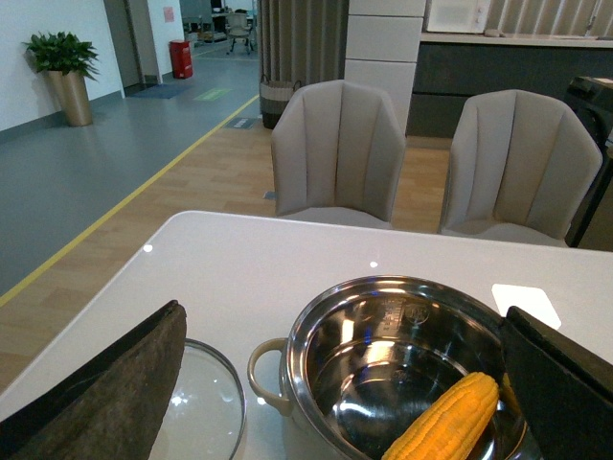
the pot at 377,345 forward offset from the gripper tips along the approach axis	9.8 in
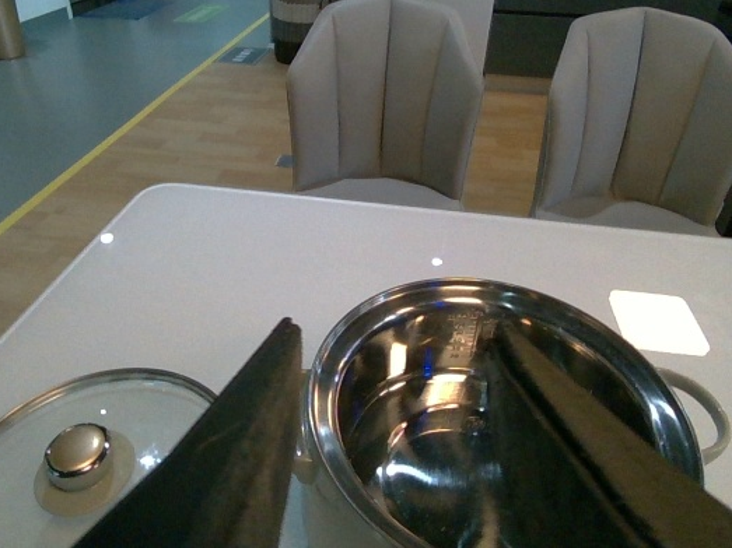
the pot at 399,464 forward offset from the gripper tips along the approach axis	7.7 in
